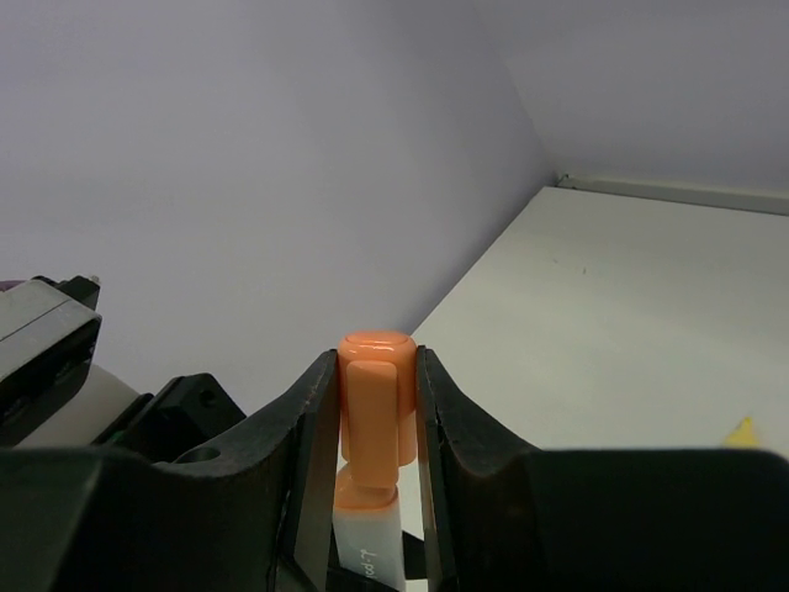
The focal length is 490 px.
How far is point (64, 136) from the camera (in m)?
0.489
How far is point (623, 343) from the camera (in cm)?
52.5
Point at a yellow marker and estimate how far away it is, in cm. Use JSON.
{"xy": [744, 437], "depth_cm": 39.2}
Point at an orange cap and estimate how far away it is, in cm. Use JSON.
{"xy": [376, 358], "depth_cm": 13.5}
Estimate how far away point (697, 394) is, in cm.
44.5
